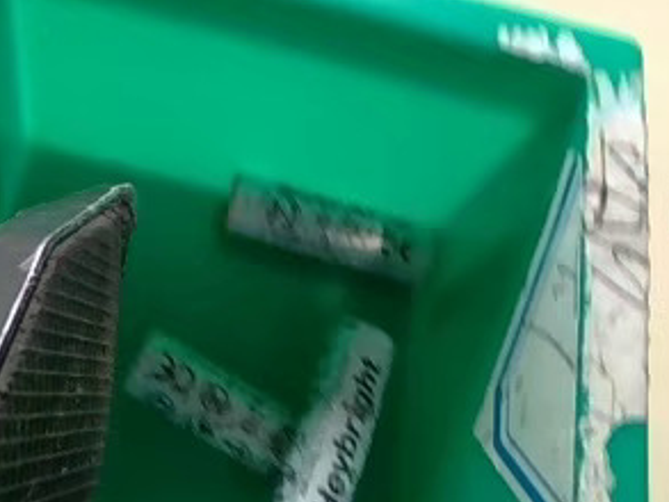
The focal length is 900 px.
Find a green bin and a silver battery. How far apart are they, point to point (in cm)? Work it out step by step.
Green bin: at (78, 42), depth ≈ 17.2 cm
Silver battery: at (352, 236), depth ≈ 20.7 cm
Gap across the image ≈ 6.9 cm
Depth gap = 20.7 - 17.2 = 3.5 cm
Total distance = √(gap across the image² + depth gap²) = √(6.9² + 3.5²) = 7.7 cm
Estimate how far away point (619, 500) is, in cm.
12.4
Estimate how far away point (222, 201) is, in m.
0.21
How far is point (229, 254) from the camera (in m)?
0.21
